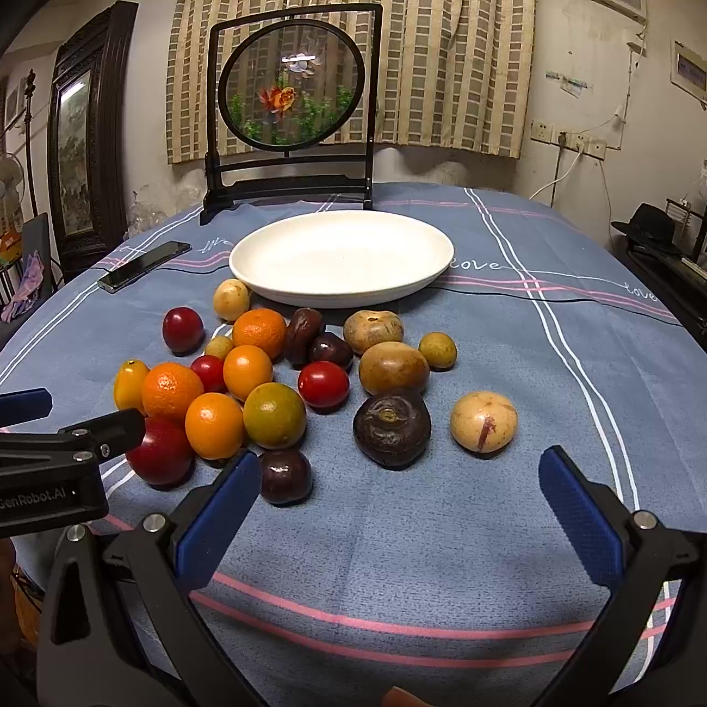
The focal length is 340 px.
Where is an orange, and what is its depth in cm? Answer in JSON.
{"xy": [214, 418], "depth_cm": 16.0}
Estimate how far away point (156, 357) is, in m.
0.236
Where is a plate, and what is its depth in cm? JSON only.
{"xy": [328, 259], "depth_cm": 38.7}
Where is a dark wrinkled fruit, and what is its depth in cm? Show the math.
Location: (392, 426)
Edges: (382, 394), (404, 468)
Size in pixels = √((404 - 382)² + (468 - 394)²) = 77 px
Physical size ≈ 4.4 cm
Depth = focal length · physical size / size in pixels = 340 · 4.4 / 77 = 19.4 cm
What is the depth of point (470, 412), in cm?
18.4
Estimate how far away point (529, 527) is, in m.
0.147
